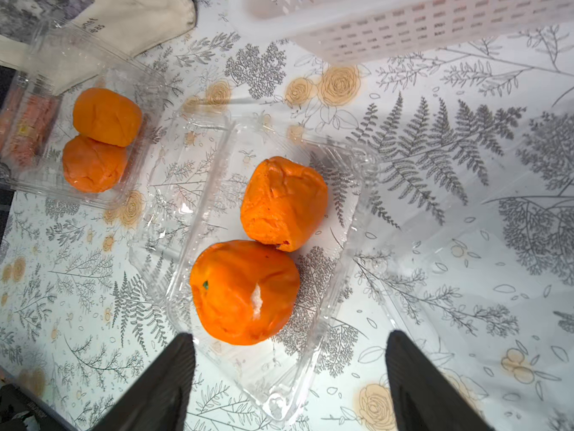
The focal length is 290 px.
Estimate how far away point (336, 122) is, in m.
0.258
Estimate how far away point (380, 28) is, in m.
0.186
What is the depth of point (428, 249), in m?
0.205
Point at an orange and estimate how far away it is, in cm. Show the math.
Position in the image: (244, 277)
Edge pixels: (190, 278), (293, 306)
Size in pixels = sqrt((293 - 190)^2 + (306 - 278)^2) = 107 px
Actual size: about 7.9 cm
Depth = focal length * actual size / size in pixels = 290 * 7.9 / 107 = 21.4 cm
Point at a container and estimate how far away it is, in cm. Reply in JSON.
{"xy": [212, 149], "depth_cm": 32.1}
